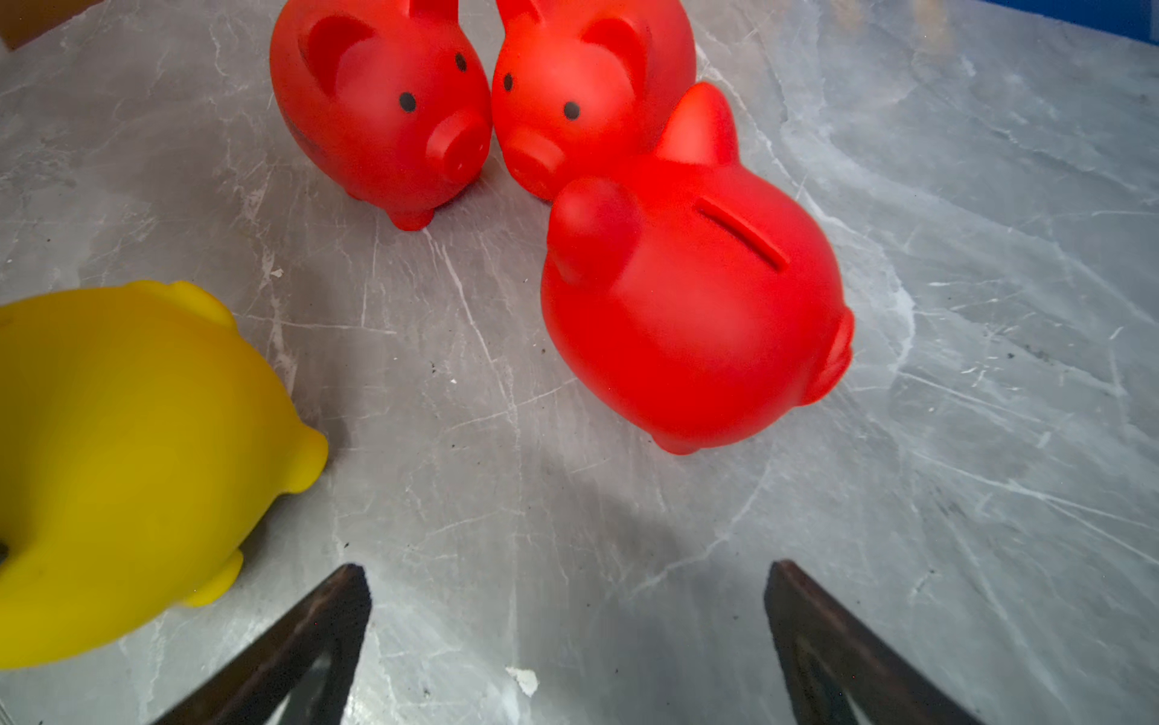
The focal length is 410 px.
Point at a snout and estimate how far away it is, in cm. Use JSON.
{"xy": [460, 139], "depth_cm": 20.8}
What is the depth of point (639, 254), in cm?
12.7
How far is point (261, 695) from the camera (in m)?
0.064
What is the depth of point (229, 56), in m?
0.350
